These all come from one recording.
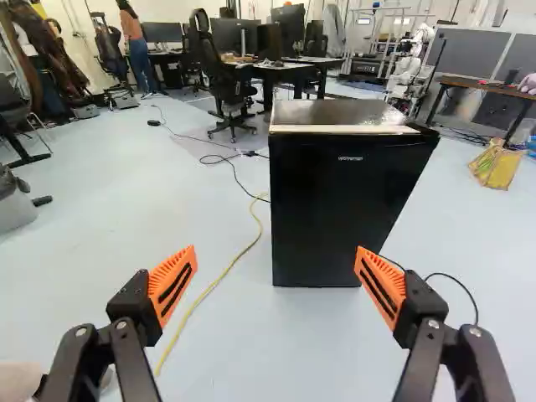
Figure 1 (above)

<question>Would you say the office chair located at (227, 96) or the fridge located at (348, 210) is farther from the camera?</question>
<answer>The office chair</answer>
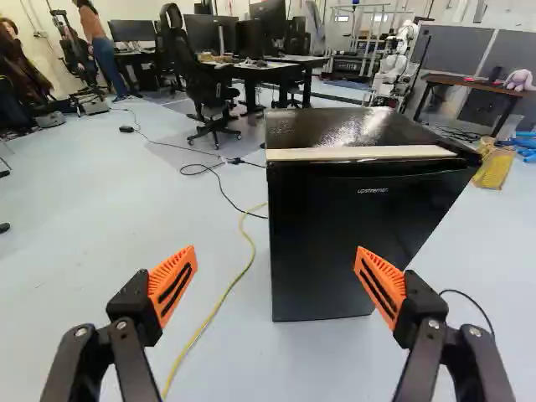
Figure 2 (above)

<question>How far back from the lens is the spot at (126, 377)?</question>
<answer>0.08 m</answer>
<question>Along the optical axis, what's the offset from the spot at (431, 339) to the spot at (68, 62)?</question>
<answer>4.12 m</answer>
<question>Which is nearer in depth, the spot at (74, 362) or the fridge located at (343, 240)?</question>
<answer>The spot at (74, 362)</answer>
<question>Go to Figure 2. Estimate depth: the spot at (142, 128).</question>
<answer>2.85 m</answer>
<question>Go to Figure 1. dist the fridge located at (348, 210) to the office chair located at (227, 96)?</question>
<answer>1.95 m</answer>
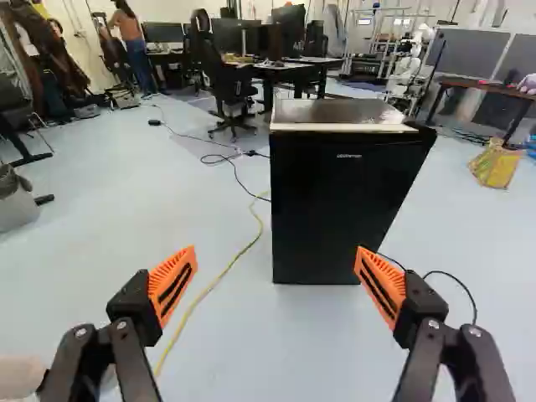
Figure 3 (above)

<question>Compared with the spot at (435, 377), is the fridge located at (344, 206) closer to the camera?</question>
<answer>No</answer>
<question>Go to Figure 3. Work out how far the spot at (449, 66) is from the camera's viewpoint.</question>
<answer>2.61 m</answer>
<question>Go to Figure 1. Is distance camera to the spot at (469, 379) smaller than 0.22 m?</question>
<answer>Yes</answer>
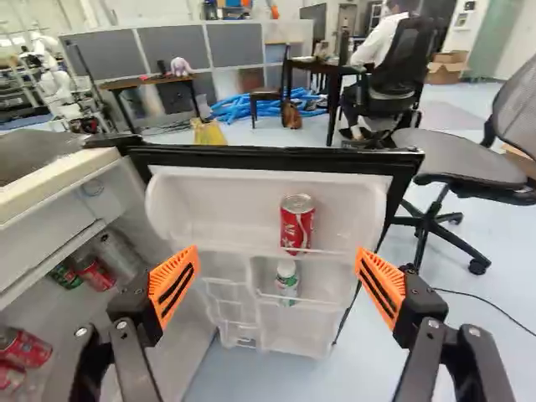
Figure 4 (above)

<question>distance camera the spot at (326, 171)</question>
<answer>0.29 m</answer>
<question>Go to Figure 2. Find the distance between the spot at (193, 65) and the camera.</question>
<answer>1.64 m</answer>
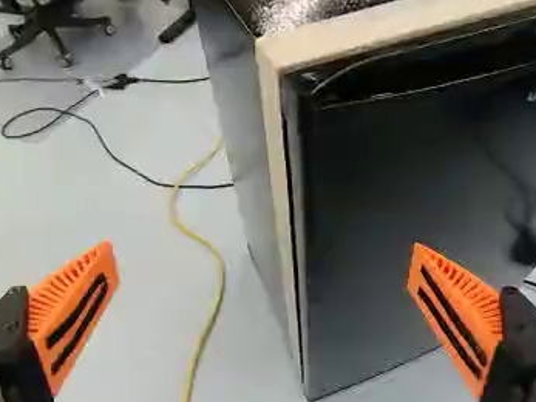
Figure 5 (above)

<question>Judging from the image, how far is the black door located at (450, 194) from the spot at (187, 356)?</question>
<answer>0.75 m</answer>
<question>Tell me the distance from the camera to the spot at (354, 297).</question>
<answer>0.47 m</answer>
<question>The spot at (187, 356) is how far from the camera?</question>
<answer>0.90 m</answer>
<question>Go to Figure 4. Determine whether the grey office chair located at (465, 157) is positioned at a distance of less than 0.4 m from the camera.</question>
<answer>No</answer>
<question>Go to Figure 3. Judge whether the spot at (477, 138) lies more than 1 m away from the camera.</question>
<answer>Yes</answer>
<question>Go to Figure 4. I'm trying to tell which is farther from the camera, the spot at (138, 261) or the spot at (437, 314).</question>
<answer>The spot at (138, 261)</answer>
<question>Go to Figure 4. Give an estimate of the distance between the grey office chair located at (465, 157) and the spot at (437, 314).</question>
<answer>1.01 m</answer>
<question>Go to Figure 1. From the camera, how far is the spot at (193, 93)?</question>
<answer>4.71 m</answer>
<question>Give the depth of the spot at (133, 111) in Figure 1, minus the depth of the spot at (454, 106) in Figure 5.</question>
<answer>3.43 m</answer>
